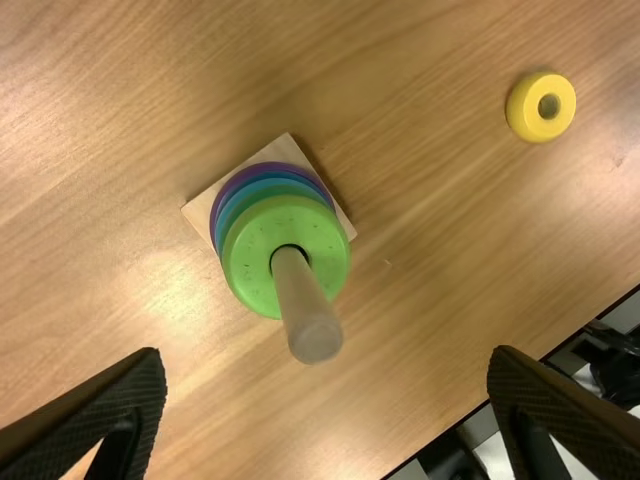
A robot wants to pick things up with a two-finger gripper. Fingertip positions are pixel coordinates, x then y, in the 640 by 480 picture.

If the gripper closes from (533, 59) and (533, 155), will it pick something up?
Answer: Yes

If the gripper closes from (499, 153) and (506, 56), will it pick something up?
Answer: No

